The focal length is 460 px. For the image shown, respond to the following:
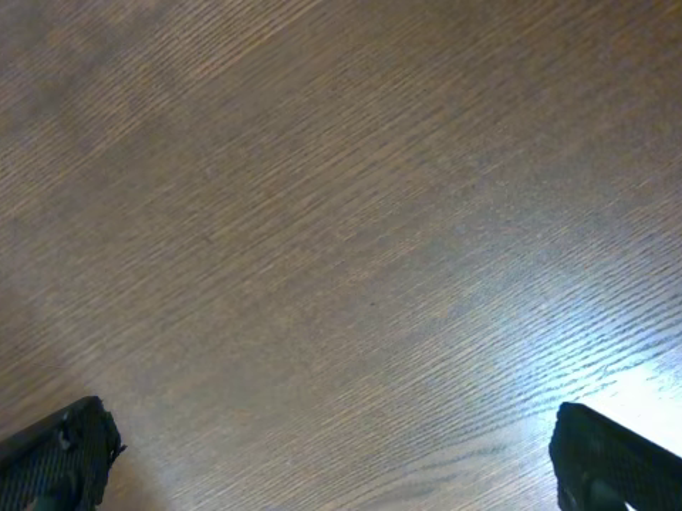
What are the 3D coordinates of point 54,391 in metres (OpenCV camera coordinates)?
(-0.181, 0.086, 0.284)

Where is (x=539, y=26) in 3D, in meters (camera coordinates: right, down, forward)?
(0.107, -0.124, 0.249)

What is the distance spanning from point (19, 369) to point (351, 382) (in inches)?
8.24

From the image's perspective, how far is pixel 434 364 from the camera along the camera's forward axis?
0.902ft

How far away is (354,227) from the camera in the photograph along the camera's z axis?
0.874 feet

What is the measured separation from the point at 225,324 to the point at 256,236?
0.057 meters

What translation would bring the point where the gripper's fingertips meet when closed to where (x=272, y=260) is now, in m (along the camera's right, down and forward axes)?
(-0.038, -0.032, 0.175)

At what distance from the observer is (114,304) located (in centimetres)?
27.6

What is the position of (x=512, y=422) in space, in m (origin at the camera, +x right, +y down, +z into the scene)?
(0.102, 0.100, 0.278)

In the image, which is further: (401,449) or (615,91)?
(401,449)

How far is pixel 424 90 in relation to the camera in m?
0.256

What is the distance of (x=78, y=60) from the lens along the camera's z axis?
0.259 m

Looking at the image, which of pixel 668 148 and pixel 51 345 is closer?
pixel 668 148

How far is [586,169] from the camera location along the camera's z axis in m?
0.258

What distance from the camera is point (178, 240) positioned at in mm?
270

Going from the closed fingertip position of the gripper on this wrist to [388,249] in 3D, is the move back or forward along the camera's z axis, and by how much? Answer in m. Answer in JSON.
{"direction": "forward", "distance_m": 0.173}

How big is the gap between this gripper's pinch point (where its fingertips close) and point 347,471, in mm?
215

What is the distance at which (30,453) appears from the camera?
6.8 centimetres

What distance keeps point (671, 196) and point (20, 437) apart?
0.306 meters

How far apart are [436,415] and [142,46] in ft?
0.903

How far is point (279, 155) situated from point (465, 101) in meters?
0.108

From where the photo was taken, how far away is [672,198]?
0.847 feet

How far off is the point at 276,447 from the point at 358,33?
24.9 centimetres

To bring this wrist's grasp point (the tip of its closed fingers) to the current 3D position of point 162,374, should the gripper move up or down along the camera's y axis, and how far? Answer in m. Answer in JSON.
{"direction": "down", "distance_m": 0.039}

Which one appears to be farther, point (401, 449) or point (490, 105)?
point (401, 449)
